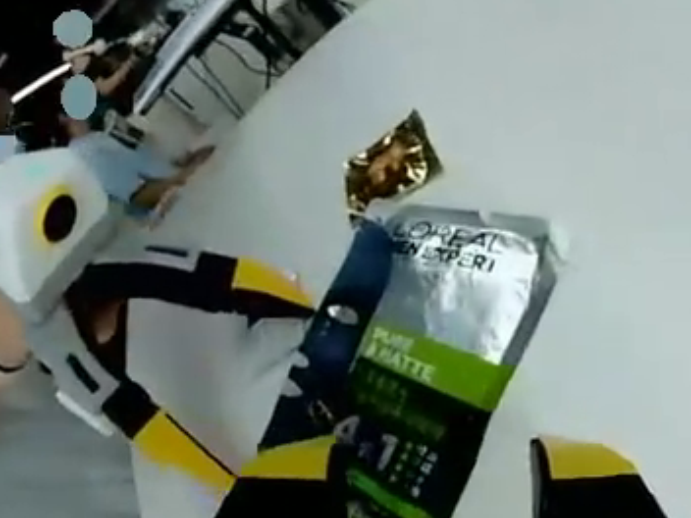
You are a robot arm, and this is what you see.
Tell me the distance between the camera and the gold sachet at (385,155).
It's roughly 25.5 centimeters from the lens.
Tell me the distance between the camera and the spot at pixel (464,456).
It's roughly 13.5 centimeters from the lens.
Tell me the distance between the camera and the spot at pixel (554,222).
It's roughly 15.6 centimeters from the lens.
